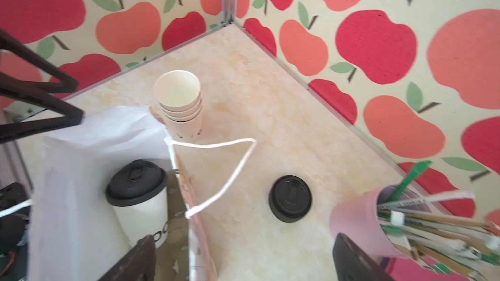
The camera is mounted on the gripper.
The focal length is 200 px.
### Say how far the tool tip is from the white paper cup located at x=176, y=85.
About 14.9 inches straight-line.

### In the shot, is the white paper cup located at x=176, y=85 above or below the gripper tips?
In the shot, the white paper cup located at x=176, y=85 is above the gripper tips.

